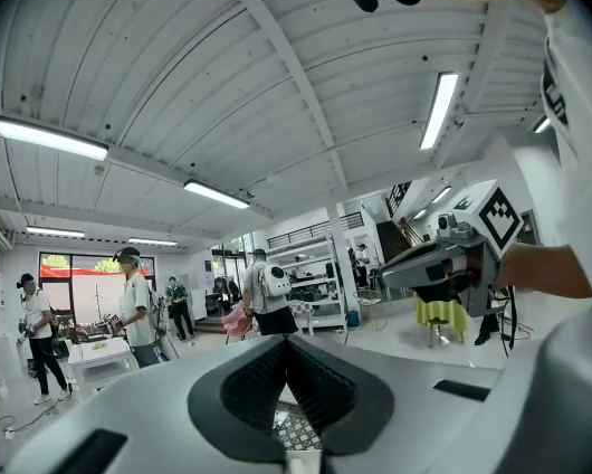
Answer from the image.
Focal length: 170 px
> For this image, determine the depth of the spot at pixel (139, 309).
Approximately 100.5 centimeters.
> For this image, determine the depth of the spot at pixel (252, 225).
Approximately 434.2 centimeters.
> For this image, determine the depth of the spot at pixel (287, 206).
Approximately 404.8 centimeters.
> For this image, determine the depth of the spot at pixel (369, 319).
Approximately 301.0 centimeters.
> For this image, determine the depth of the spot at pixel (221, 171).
Approximately 227.9 centimeters.
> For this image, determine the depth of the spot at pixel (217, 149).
Approximately 185.9 centimeters.
